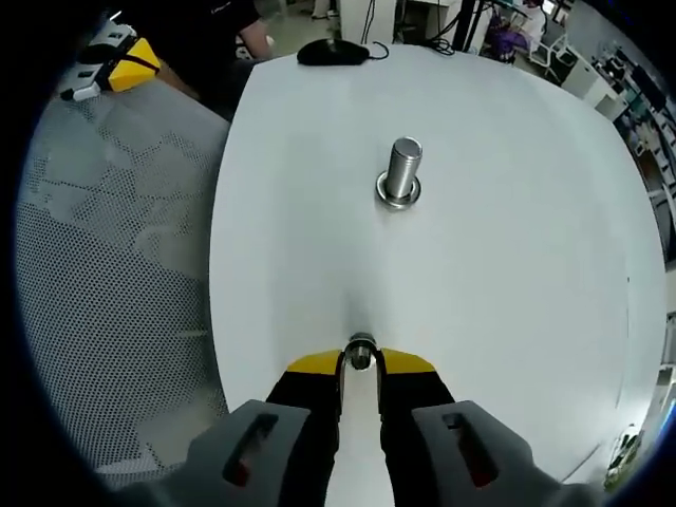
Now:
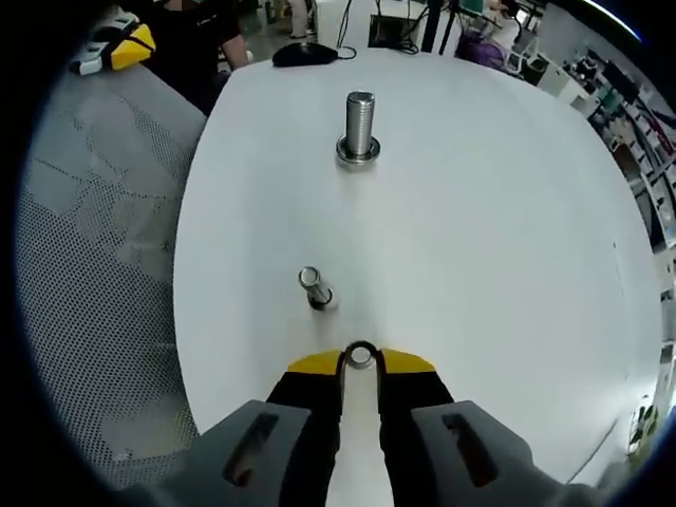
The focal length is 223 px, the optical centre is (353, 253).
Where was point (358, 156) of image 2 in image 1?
[398, 200]
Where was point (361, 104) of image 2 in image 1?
[408, 158]
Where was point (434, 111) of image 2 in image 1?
[472, 132]
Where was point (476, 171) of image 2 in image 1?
[508, 208]
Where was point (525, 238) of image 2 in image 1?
[542, 279]
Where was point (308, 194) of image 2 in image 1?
[348, 235]
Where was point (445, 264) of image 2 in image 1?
[467, 308]
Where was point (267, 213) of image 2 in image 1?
[307, 253]
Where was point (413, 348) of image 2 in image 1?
hidden
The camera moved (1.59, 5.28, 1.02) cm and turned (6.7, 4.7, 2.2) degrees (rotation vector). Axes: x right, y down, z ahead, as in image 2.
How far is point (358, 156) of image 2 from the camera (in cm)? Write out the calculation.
Match in image 1: (398, 200)
Lens distortion: small
With the camera's turn undone = (398, 200) rotated by (-6.7, -4.7, -2.2) degrees = (377, 226)
Parallax in y = 226 - 156 = 70 px
Pixels from centre = 226 - 253 = -27 px
Depth = (focal length * move down - pixels from centre * move ahead) / parallax = (223 * 5.28 - (-27) * 1.02) / 70 = (1177.44 - (-27.54)) / 70 = 1204.98 / 70 = 17.2 cm
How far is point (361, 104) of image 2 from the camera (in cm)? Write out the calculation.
Match in image 1: (408, 158)
Lens distortion: too large to triangulate
Estimated depth ≈ 12.1 cm
